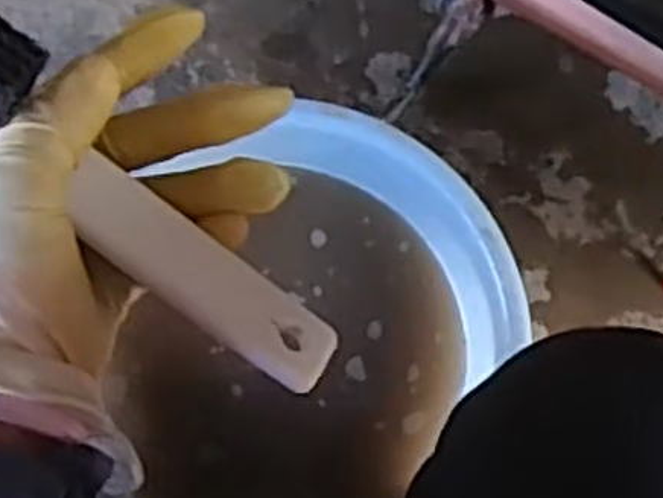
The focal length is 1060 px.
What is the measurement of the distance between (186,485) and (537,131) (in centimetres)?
40.9

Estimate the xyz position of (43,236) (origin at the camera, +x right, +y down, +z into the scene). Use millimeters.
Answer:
(-86, -3, 316)

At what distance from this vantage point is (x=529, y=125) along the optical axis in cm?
88.1

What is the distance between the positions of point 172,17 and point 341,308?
42.2 cm

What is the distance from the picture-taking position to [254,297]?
0.357m

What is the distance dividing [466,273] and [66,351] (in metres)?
0.484

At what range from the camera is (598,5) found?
2.132 feet

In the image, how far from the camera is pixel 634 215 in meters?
0.881

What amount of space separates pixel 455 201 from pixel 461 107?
15.6 cm

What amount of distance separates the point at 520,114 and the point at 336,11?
0.571 ft

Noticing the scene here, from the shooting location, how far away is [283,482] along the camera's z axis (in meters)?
0.890

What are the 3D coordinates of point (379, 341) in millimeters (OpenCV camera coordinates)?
(35, 69, 786)

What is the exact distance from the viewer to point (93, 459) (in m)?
0.318

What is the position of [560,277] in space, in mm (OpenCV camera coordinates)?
(185, 24, 865)

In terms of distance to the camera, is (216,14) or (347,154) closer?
(347,154)

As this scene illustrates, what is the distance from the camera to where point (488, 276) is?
0.752m

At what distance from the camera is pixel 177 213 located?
0.356 metres

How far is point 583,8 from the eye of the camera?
0.663 meters

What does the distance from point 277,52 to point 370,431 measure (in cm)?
32.0
